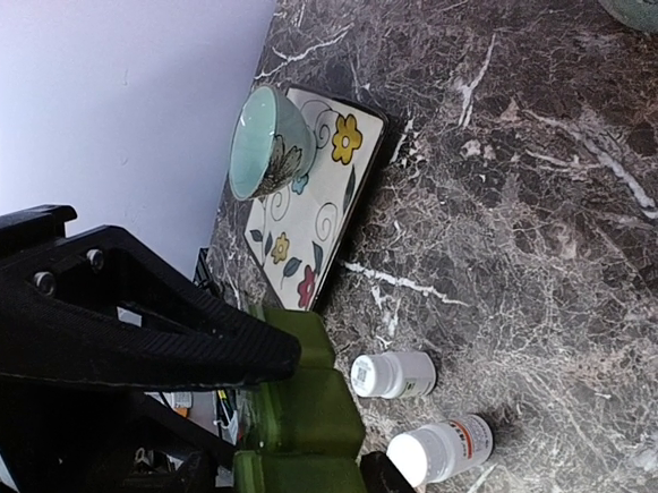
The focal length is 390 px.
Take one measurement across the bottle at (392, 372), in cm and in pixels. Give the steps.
Physical size: about 2.8 cm
Edge pixels: (392, 352), (394, 398)
Size in the image = sqrt((394 - 392)^2 + (398 - 352)^2) = 46 px
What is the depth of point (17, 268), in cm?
7.9
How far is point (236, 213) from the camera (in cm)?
60.5
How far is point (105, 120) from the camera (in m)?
0.589
